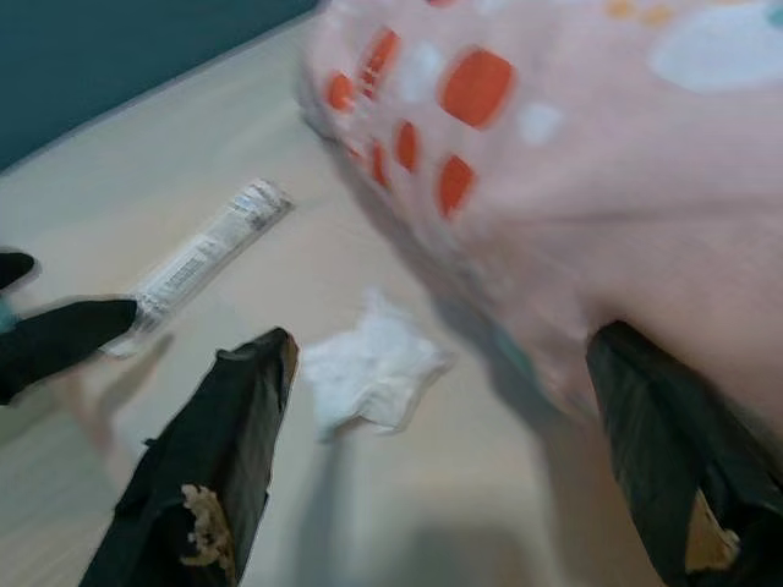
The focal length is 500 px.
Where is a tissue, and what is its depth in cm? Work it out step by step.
Position in the image: (366, 367)
Edge pixels: (317, 423), (416, 326)
Apparent size = √((416 - 317)² + (423 - 326)²) = 139 px
True size ≈ 5.4 cm
Depth = focal length · true size / apparent size = 500 · 5.4 / 139 = 19.4 cm
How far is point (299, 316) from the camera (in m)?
0.237
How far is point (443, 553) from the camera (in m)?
0.144
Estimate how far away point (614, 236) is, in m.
0.091
